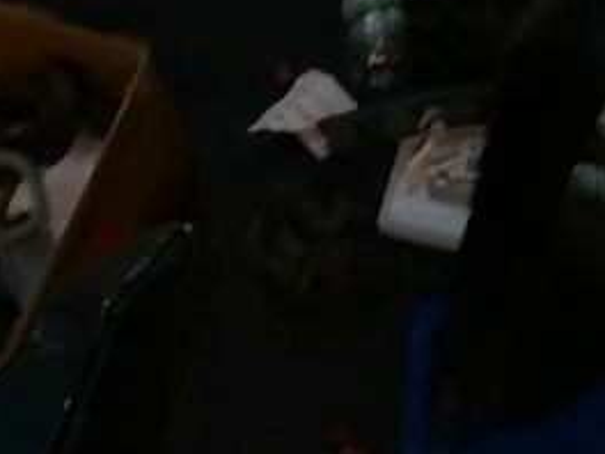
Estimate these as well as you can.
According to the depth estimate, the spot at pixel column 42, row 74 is 57.3 cm from the camera.
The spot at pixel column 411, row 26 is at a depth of 61.9 cm.
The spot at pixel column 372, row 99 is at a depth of 62.0 cm.
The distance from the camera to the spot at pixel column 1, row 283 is 57.7 cm.
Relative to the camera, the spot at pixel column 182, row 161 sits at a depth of 62.3 cm.
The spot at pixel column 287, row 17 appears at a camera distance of 66.1 cm.
